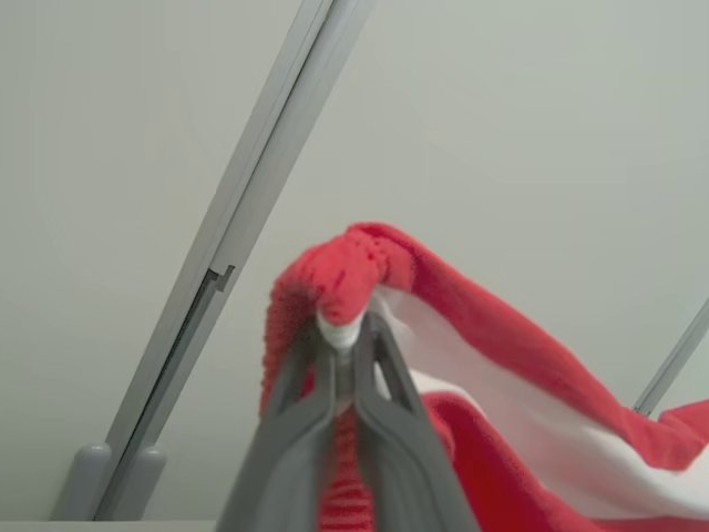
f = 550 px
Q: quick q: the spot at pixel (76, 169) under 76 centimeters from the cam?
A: Yep.
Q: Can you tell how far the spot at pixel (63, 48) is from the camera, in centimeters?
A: ~48.8 centimeters.
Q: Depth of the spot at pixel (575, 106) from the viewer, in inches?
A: ~32.3 inches.
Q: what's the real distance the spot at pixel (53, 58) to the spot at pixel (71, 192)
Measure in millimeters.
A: ~121 millimeters.
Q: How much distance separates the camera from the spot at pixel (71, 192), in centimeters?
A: ~53.2 centimeters.
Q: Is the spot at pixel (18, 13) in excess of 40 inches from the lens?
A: Nope.
